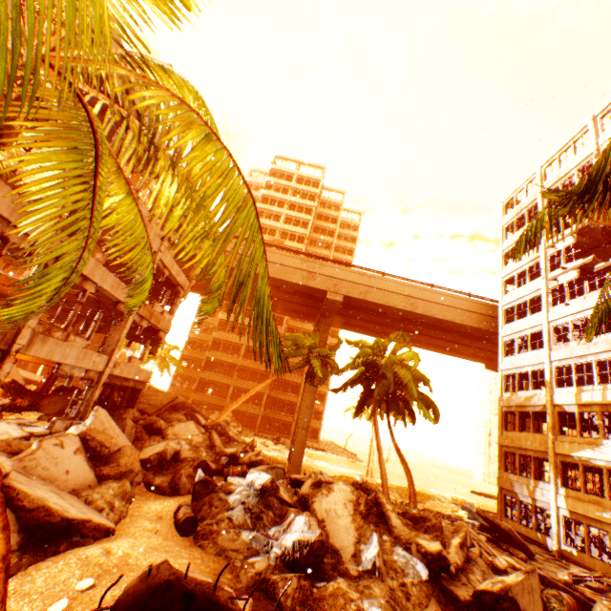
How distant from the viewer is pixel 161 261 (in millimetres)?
16062

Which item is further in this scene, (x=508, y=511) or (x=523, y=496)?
(x=508, y=511)

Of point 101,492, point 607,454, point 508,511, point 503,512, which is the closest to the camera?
point 101,492

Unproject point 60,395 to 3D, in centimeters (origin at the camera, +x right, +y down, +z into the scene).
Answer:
(-1261, 464, 1573)

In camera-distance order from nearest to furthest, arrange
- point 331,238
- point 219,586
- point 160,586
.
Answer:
point 160,586 → point 219,586 → point 331,238

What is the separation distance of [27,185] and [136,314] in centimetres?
1382

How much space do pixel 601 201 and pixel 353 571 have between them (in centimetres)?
973

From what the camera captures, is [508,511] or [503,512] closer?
[503,512]

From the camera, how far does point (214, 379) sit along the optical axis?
43406mm

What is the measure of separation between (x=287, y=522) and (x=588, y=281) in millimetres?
26612

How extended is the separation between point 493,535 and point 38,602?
2175cm

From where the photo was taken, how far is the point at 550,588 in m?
7.70

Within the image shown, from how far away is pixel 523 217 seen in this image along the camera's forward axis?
30.0 metres

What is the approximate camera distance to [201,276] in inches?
202

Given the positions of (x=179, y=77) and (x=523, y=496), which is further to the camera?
(x=523, y=496)

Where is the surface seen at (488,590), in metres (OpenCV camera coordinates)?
(4.22, 6.58, 7.05)

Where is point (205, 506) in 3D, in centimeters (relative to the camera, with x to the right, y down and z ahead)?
(-307, 619, 941)

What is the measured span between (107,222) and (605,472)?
2480 cm

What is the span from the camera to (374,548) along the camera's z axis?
836cm

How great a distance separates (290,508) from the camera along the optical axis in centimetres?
946

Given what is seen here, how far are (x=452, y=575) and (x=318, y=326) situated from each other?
2895cm

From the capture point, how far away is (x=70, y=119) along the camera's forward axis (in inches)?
111

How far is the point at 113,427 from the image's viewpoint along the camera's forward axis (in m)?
11.9
